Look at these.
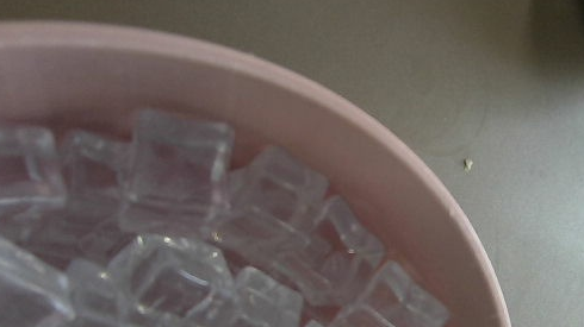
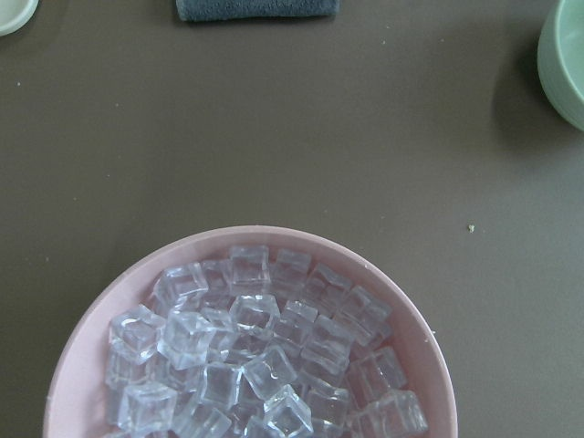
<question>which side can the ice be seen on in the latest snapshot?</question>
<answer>left</answer>
